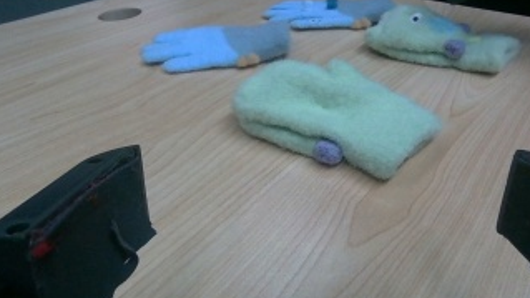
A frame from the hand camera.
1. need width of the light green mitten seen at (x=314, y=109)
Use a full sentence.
The breadth of the light green mitten seen at (x=314, y=109) is about 10.8cm.
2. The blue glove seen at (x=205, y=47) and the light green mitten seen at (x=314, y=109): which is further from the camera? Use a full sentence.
Between the blue glove seen at (x=205, y=47) and the light green mitten seen at (x=314, y=109), the greater distance from the camera belongs to the blue glove.
